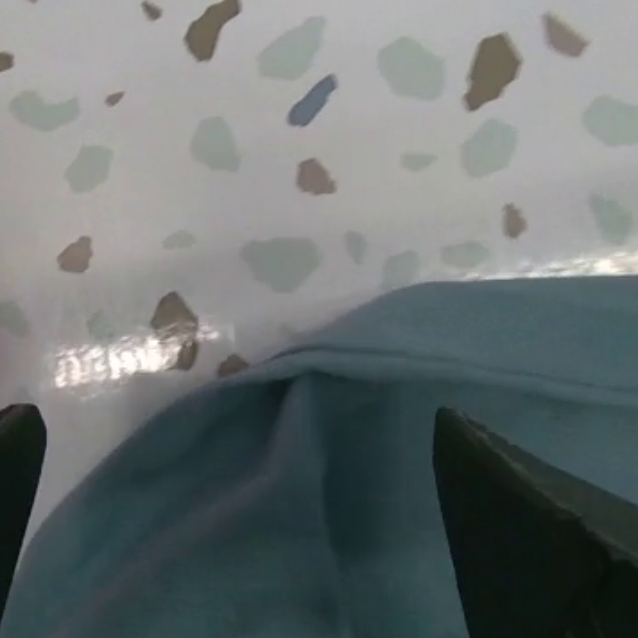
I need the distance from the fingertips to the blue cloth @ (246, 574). My estimate: 0.053 meters.
